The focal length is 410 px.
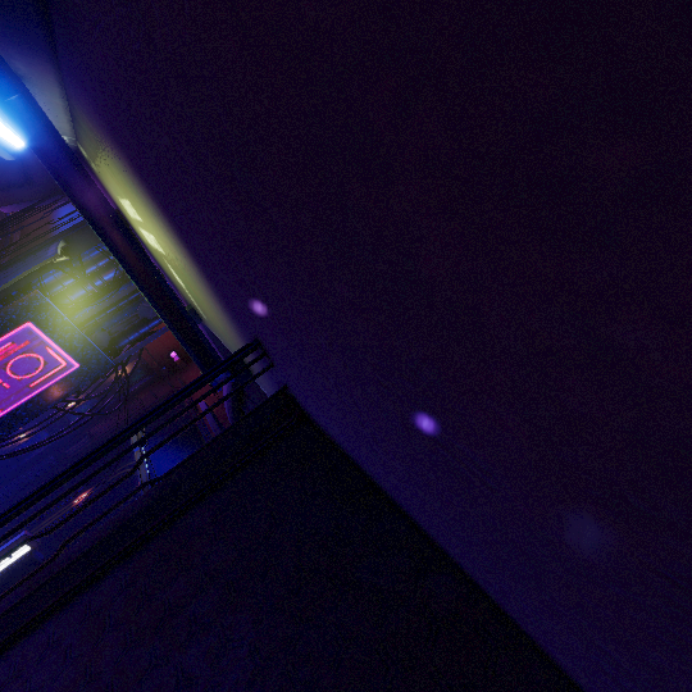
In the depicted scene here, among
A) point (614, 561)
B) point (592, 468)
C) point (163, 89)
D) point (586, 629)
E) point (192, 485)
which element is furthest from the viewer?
point (192, 485)

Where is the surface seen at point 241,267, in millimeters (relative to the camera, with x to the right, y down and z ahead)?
(-738, -550, 2874)

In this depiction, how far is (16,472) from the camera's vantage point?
35789mm

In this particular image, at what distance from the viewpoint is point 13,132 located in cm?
866

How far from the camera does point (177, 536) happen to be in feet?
14.5

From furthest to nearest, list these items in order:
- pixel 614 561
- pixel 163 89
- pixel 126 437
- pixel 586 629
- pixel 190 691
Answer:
1. pixel 126 437
2. pixel 190 691
3. pixel 163 89
4. pixel 586 629
5. pixel 614 561

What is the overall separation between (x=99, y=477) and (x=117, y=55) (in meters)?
35.9

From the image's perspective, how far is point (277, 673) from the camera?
9.68 ft

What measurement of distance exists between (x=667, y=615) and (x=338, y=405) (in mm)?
2146

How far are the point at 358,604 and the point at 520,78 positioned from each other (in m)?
3.49

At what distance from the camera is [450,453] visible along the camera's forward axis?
5.56 ft

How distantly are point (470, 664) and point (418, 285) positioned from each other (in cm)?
271

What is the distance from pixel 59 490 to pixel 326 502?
37.2 meters

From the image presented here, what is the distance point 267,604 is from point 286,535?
0.62m

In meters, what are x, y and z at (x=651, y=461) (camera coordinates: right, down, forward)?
(0.59, 0.23, 0.81)

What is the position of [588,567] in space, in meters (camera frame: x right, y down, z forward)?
(0.76, 0.70, 1.30)

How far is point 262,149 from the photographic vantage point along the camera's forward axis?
140 cm

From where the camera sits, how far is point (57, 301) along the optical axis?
15814mm

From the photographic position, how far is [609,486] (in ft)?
3.17

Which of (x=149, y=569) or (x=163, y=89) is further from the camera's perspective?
(x=149, y=569)

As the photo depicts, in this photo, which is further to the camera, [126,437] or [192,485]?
[192,485]

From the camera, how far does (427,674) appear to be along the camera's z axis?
262cm

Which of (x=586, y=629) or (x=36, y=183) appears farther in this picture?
(x=36, y=183)
